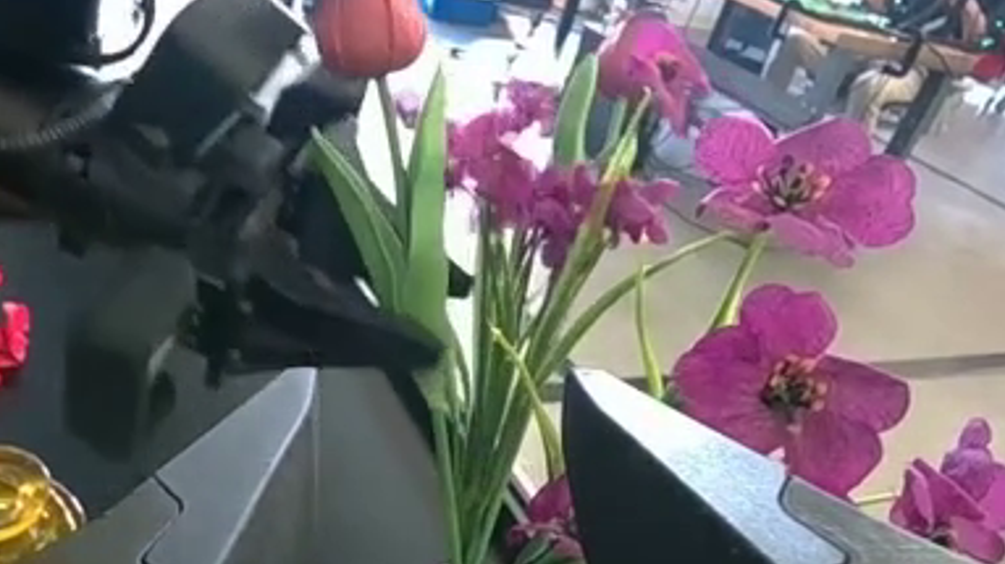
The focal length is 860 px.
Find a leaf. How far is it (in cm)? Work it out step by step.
Location: (371, 226)
Edges: (333, 146), (399, 292)
Span in the image = √((399 - 333)² + (292 - 146)²) = 160 px
Physical span ≈ 5.6 cm
Distance from the camera = focal length · physical span / span in the image = 860 · 5.6 / 160 = 30.1 cm
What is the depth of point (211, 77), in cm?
25.3
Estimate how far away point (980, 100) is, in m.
5.000
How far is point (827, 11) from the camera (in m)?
3.054
